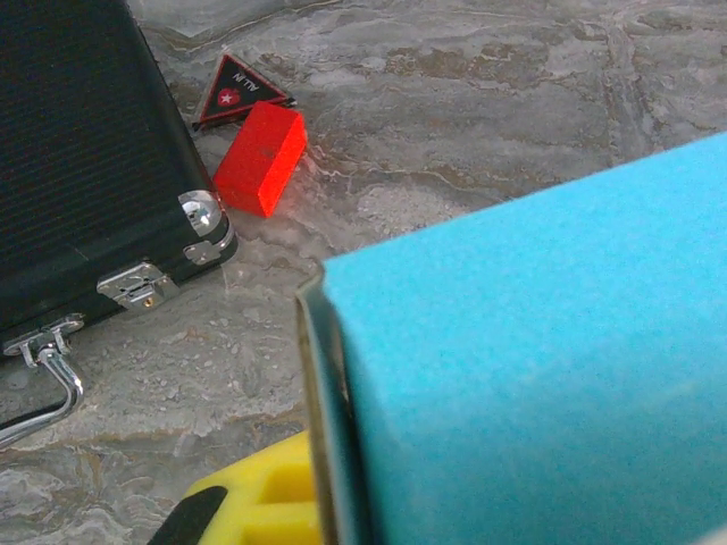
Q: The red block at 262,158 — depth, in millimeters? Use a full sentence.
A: Relative to the camera, the red block at 262,158 sits at a depth of 252 mm.
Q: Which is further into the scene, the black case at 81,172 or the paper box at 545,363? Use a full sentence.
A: From the camera's viewpoint, the farther of the black case at 81,172 and the paper box at 545,363 is the black case.
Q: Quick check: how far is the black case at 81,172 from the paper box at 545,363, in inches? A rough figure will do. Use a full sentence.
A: The distance separating the black case at 81,172 and the paper box at 545,363 is roughly 9 in.
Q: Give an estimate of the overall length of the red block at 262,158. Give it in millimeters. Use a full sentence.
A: Measured along its longest side, the red block at 262,158 is about 67 mm.
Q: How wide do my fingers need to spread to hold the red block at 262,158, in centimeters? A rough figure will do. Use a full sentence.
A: The physical width of the red block at 262,158 comes out to 4 cm.
